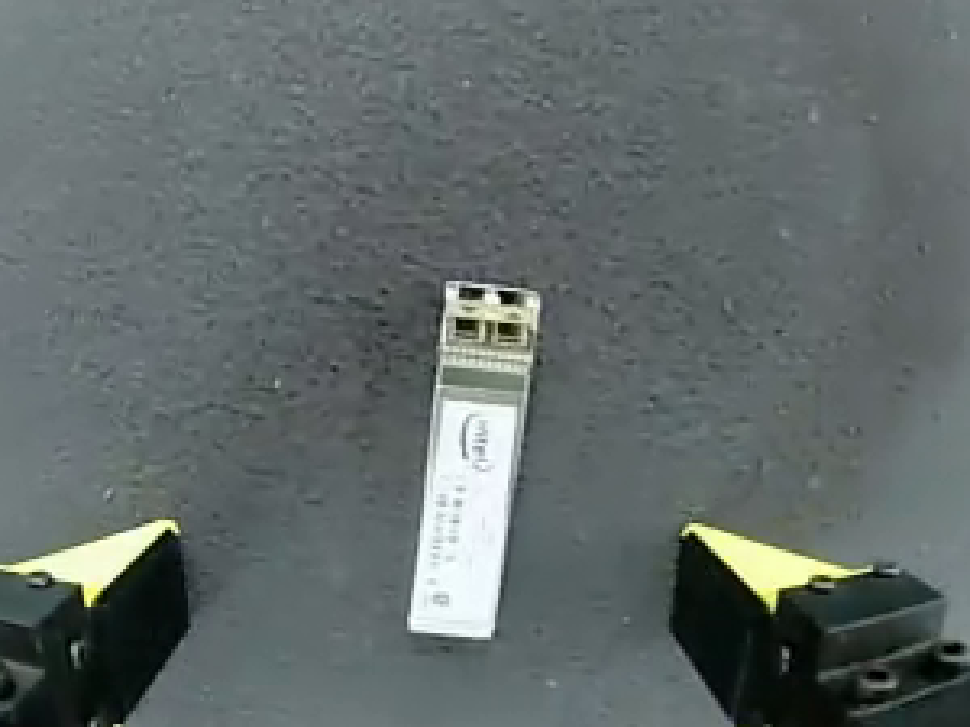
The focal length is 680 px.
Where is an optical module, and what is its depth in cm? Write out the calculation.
Pixel: (467, 460)
Endpoints: (428, 457), (518, 466)
Span in pixels = sqrt((518 - 428)^2 + (466 - 457)^2) = 90 px
True span: about 1.4 cm
Depth = focal length * true span / span in pixels = 680 * 1.4 / 90 = 10.6 cm
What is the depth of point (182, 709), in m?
0.108
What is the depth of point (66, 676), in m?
0.063
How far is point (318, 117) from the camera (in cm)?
11.0
